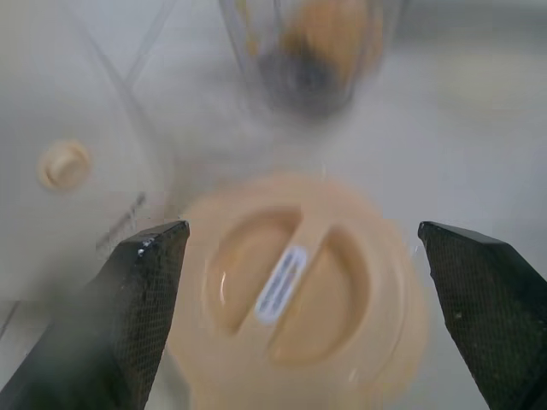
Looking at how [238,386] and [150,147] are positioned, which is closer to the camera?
[238,386]

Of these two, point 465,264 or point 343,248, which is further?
point 343,248

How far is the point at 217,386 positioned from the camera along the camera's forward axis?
140 millimetres

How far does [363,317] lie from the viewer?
15.2cm

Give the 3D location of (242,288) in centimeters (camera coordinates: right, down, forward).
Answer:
(-1.5, 4.1, 16.7)

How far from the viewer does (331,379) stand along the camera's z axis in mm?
138

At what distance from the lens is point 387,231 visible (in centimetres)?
17.6

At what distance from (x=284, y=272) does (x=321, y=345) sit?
3.6 centimetres

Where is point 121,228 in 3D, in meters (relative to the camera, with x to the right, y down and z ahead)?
(-0.081, 0.012, 0.180)

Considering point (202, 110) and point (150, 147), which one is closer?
point (150, 147)

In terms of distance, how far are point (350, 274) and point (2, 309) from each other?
195mm

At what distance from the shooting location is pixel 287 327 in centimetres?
15.4

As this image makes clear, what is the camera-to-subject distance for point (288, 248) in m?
0.168

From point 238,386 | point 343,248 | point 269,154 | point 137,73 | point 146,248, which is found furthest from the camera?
point 137,73

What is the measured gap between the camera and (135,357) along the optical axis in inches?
2.51

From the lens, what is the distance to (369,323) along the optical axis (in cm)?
15.0

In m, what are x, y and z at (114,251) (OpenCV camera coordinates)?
(-0.034, 0.010, 0.072)

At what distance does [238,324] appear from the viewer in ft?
0.504

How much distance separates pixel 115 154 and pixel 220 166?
0.081 m

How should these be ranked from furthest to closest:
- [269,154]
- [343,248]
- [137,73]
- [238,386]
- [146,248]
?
1. [137,73]
2. [269,154]
3. [343,248]
4. [238,386]
5. [146,248]

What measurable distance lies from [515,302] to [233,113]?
22.5 cm

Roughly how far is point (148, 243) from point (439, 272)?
0.242 feet

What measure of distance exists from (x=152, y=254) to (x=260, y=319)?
89 mm
